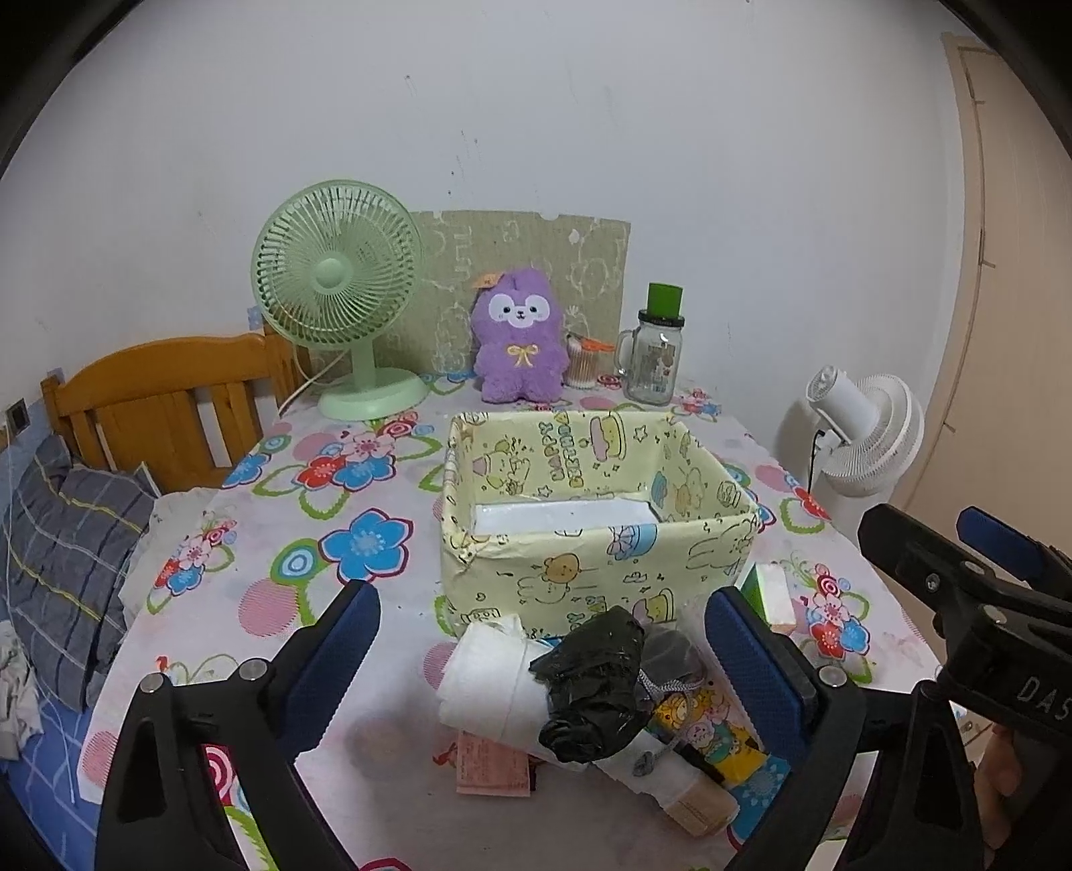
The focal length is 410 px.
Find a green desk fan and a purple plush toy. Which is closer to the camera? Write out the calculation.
Green desk fan: pixel (336, 258), depth ≈ 37.8 cm
Purple plush toy: pixel (522, 358), depth ≈ 57.2 cm
Depths: 37.8 < 57.2
Closer: green desk fan
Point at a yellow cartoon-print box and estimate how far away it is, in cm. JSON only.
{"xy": [556, 579], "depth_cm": 22.2}
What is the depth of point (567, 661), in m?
0.197
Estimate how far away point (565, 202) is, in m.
0.574
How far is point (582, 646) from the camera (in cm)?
20.5
